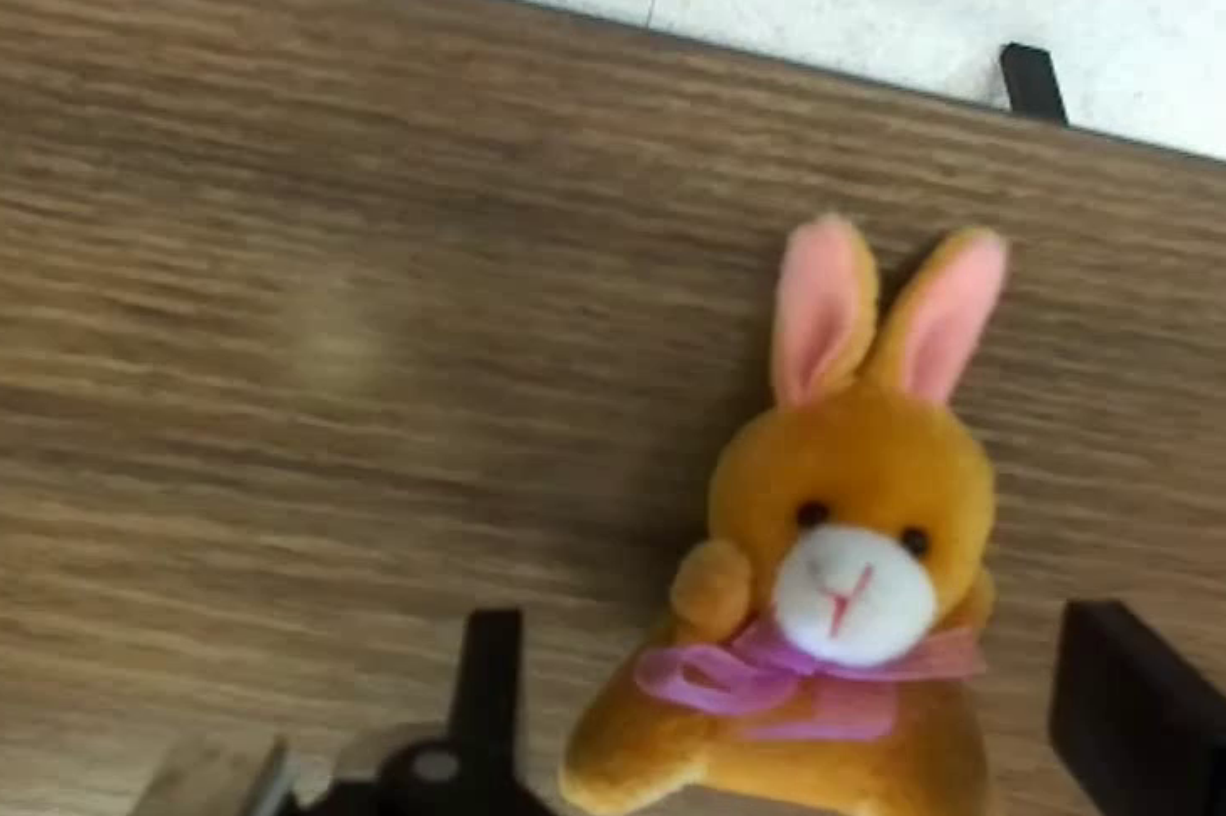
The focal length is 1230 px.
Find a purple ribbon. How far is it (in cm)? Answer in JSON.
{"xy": [749, 670], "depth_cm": 16.8}
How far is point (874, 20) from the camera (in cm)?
87.9
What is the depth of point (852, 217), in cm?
17.4
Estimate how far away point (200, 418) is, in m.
0.178
